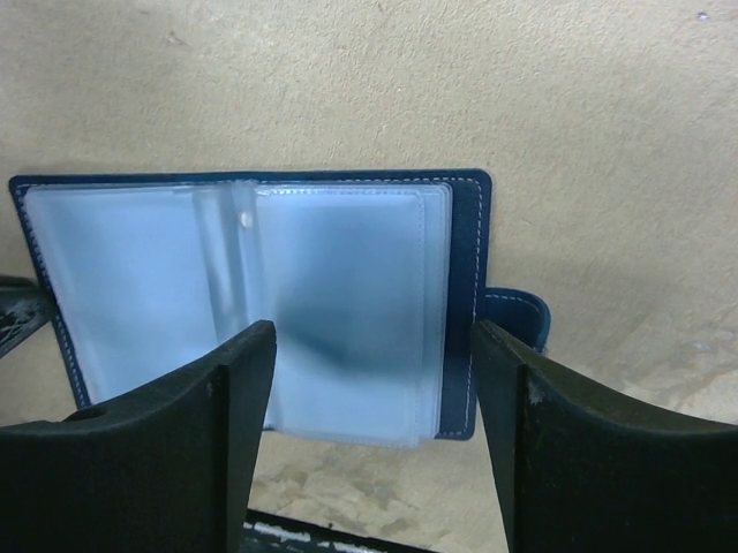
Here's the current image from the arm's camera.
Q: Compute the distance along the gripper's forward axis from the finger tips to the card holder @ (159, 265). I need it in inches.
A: 0.8
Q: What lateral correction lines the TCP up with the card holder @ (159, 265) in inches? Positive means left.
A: +2.9
